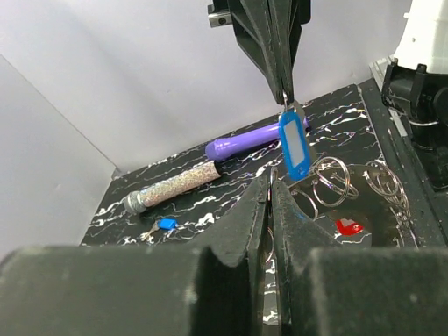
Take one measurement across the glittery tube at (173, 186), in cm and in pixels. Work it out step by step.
True size ≈ 21.9 cm
Edges: (125, 206), (216, 170)
Size in pixels = √((216 − 125)² + (206 − 170)²) = 98 px
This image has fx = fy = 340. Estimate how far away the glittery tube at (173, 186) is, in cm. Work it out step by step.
Distance = focal length × true size / size in pixels = 340 × 21.9 / 98 = 76.0 cm
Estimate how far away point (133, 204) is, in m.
0.74
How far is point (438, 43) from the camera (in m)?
0.44
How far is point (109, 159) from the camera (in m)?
0.97
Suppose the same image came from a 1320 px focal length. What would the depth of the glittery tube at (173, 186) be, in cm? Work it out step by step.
Distance = focal length × true size / size in pixels = 1320 × 21.9 / 98 = 295.0 cm
